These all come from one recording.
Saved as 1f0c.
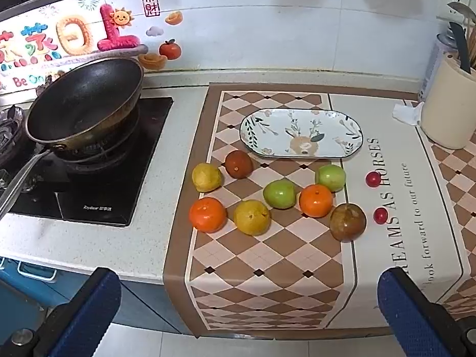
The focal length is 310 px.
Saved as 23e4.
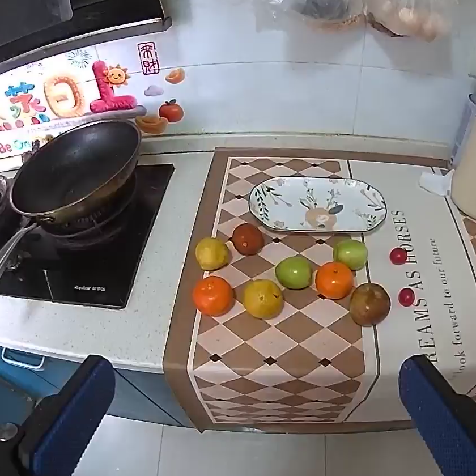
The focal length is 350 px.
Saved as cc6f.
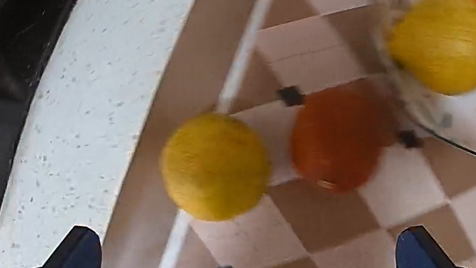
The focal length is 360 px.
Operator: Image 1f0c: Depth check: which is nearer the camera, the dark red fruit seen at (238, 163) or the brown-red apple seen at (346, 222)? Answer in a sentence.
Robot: It's the brown-red apple.
